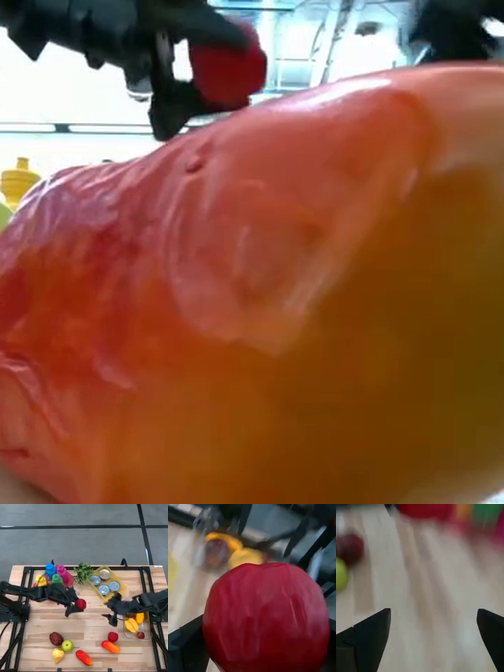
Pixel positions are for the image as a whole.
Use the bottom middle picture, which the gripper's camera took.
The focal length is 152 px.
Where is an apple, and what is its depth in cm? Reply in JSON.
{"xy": [266, 617], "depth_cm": 6.4}
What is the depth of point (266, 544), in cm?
55.8
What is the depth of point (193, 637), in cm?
6.7
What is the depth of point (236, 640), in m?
0.06
